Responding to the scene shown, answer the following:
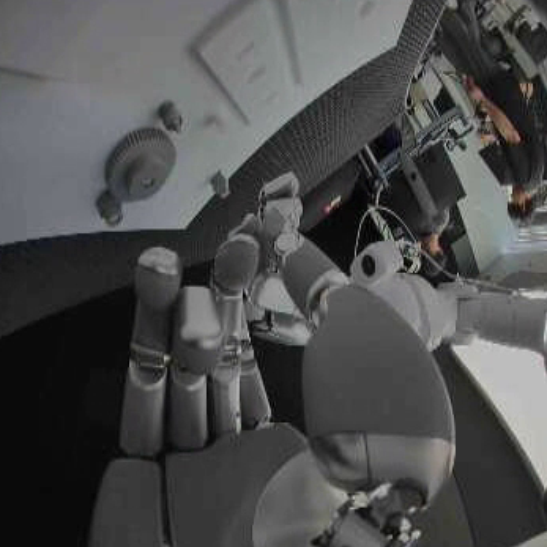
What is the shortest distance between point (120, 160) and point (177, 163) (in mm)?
72

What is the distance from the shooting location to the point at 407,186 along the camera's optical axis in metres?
1.10

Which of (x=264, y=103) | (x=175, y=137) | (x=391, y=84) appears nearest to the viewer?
(x=175, y=137)

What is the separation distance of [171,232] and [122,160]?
0.622 feet

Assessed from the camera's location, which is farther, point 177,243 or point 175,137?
point 177,243

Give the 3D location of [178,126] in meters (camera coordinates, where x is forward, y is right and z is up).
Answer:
(0.132, -0.067, 0.086)

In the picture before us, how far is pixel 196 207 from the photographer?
0.30m

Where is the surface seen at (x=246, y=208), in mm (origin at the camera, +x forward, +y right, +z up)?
(451, -57, 112)

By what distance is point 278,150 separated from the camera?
321 mm

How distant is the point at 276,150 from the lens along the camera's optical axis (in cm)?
31.8

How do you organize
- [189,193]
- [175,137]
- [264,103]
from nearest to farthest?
1. [175,137]
2. [264,103]
3. [189,193]

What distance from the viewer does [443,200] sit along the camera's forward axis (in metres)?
0.97

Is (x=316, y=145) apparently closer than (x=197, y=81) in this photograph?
No

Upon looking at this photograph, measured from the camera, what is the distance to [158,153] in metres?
0.14

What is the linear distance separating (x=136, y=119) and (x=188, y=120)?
0.05 m

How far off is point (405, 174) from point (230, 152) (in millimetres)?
1231

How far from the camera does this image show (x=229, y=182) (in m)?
0.31

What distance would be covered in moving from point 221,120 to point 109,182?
11.0cm

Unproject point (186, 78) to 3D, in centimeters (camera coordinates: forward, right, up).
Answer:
(12.1, -6.0, 11.2)

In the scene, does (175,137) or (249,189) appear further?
(249,189)

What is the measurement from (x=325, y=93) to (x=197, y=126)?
0.590 ft

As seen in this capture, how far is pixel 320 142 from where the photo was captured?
1.289ft

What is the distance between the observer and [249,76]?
151 mm
